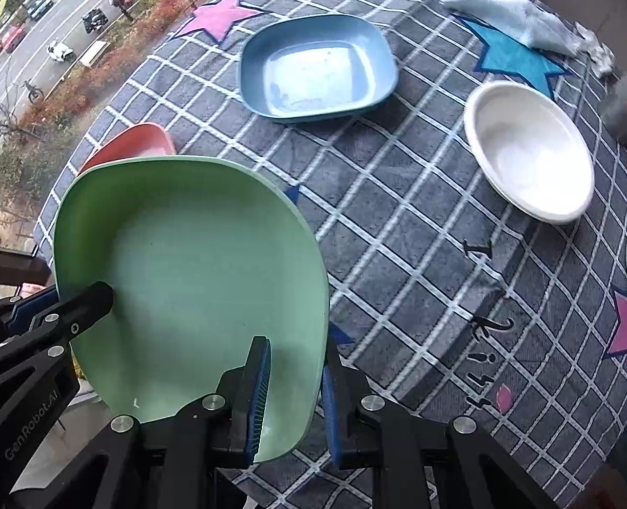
<question>Estimate the distance between the camera and the point at 274,489. Roughly is fine.</question>
<answer>19 cm</answer>
<question>Estimate the distance between the camera and the point at 103,354. Roughly is fine.</question>
<answer>13 cm</answer>
<question>Estimate the distance between the camera and the point at 347,62. Roughly is fine.</question>
<answer>24 cm</answer>
<question>Estimate the distance between the camera and the point at 330,204. Roughly is fine.</question>
<answer>22 cm</answer>
